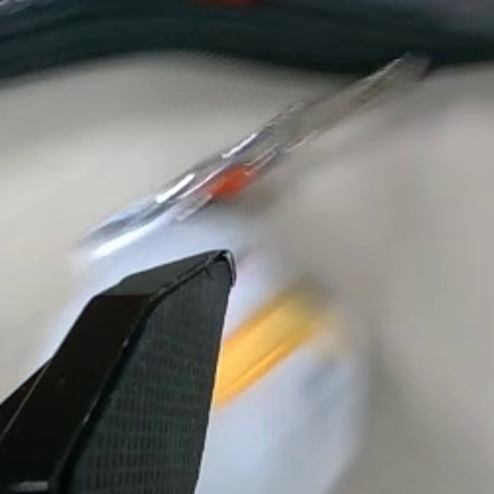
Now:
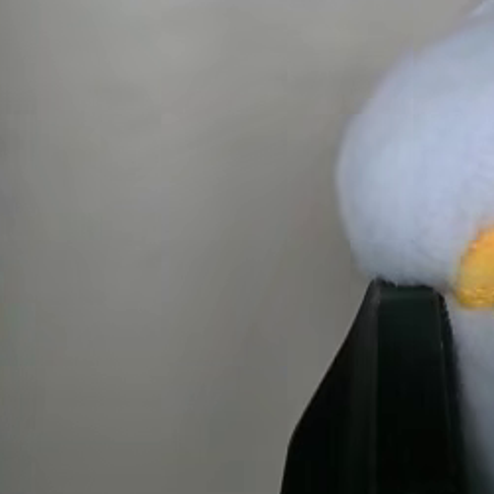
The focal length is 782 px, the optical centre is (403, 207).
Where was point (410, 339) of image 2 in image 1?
on the gripper
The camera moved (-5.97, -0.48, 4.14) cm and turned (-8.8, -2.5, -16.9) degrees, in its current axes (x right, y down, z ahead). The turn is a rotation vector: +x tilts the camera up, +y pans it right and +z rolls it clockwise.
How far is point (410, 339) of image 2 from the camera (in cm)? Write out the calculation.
In image 1: it moves with the camera, so can't triangulate
Estimated depth ≈ 7.1 cm
